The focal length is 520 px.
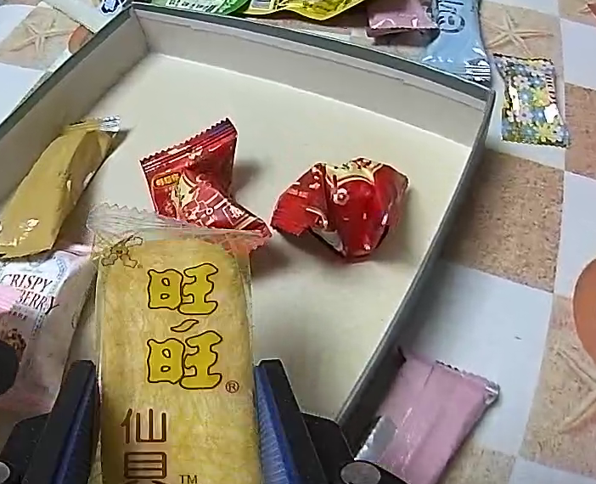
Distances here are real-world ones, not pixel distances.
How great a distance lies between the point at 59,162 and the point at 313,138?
0.390 feet

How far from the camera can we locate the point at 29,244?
0.637 feet

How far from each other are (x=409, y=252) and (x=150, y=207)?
11.3 centimetres

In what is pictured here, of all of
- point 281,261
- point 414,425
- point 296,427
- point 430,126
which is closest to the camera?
point 296,427

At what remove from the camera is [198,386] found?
10.8cm

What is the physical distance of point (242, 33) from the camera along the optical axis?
25.0cm

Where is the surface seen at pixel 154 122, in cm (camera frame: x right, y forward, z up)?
(-7.3, 25.8, 6.2)

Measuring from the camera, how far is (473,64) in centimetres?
25.0

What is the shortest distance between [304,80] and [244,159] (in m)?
0.053

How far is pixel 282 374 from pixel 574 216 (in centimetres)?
16.3

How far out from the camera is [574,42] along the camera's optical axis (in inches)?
10.57

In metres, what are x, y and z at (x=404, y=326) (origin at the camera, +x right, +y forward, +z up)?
(0.040, 0.190, -0.031)

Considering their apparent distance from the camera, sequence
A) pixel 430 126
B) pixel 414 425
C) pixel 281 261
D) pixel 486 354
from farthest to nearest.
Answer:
pixel 430 126
pixel 281 261
pixel 486 354
pixel 414 425

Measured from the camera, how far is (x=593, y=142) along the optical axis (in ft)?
0.749

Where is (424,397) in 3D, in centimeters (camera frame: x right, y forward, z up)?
(4.3, 16.2, -4.9)

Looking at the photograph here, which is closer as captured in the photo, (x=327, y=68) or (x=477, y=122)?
(x=477, y=122)

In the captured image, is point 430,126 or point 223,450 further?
point 430,126

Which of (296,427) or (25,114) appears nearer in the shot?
(296,427)

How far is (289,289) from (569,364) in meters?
0.113

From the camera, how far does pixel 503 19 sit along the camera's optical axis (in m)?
0.283

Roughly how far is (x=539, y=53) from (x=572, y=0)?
7.6 cm

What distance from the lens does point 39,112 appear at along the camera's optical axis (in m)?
0.241

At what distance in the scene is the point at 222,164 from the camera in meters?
0.210
